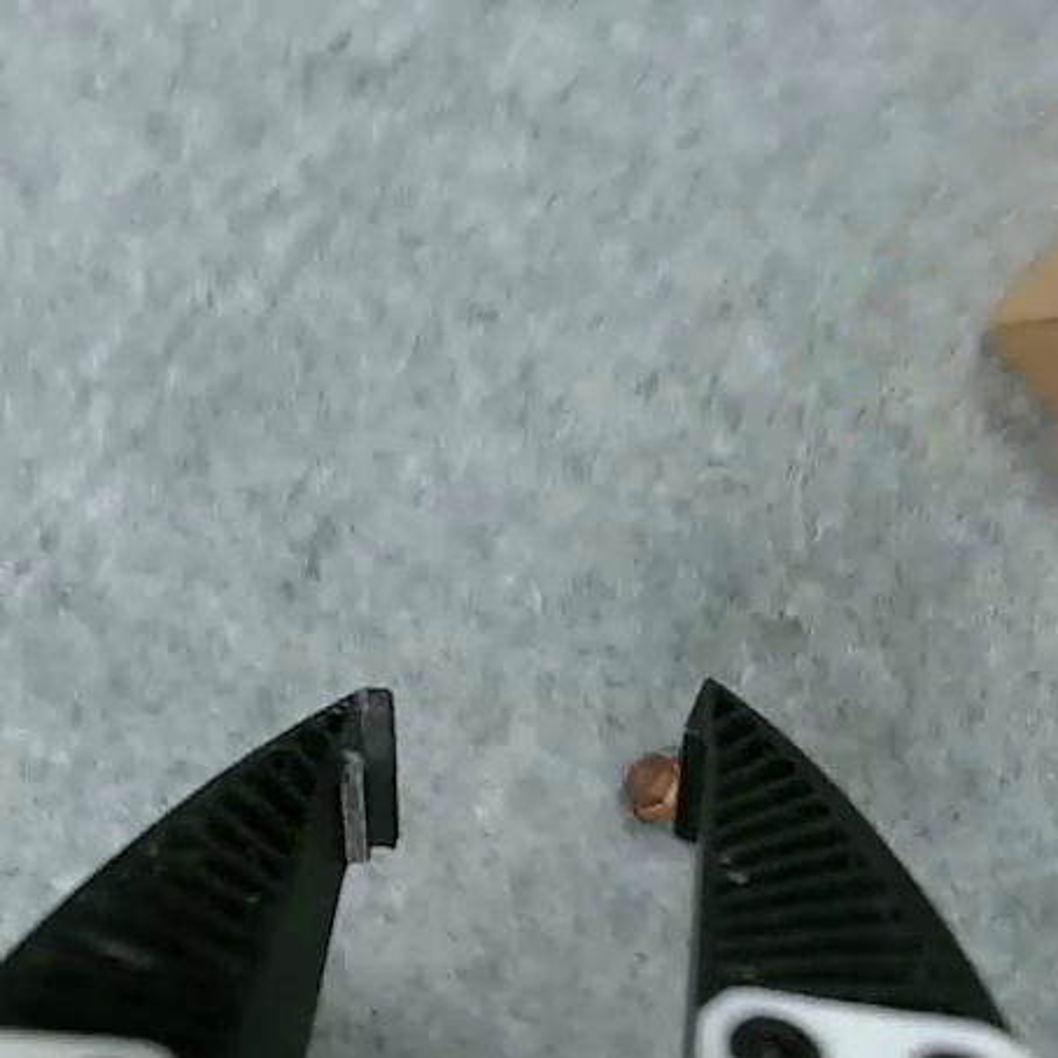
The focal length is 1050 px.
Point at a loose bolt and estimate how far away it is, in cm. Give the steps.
Position in the image: (653, 786)
Edge pixels: (652, 753), (652, 821)
Size in pixels = 821 − 753 = 68 px
True size ≈ 1.8 cm
Depth = focal length × true size / size in pixels = 1050 × 1.8 / 68 = 27.8 cm
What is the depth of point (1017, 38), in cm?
28.4
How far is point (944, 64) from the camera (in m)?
0.28
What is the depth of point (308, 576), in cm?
27.4
